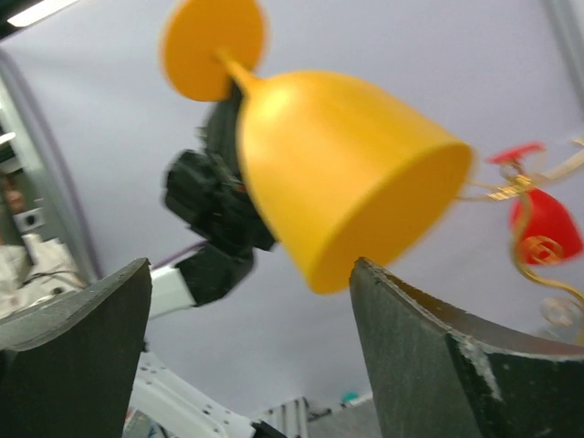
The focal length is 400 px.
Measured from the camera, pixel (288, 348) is 823 mm away.
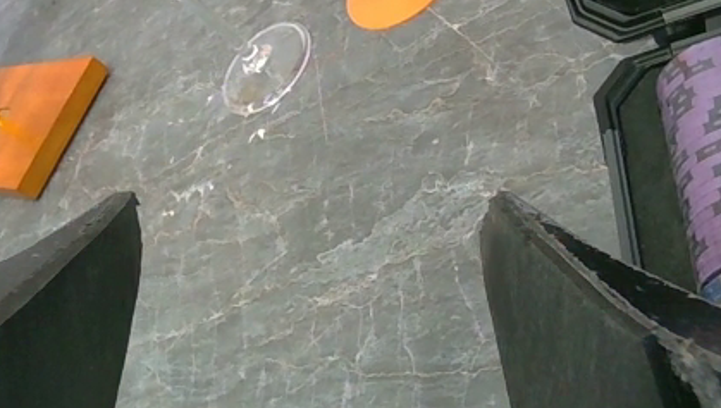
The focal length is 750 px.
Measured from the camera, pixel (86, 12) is 673 mm away.
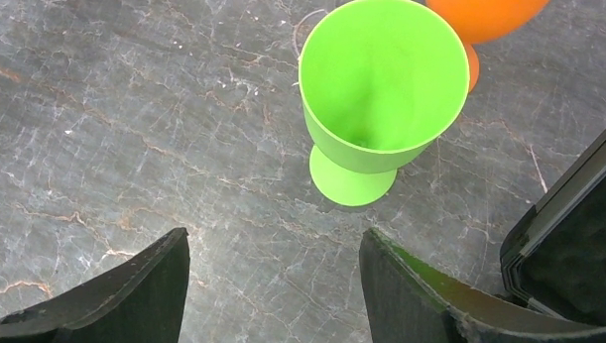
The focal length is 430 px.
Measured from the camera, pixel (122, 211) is 366 mm away.
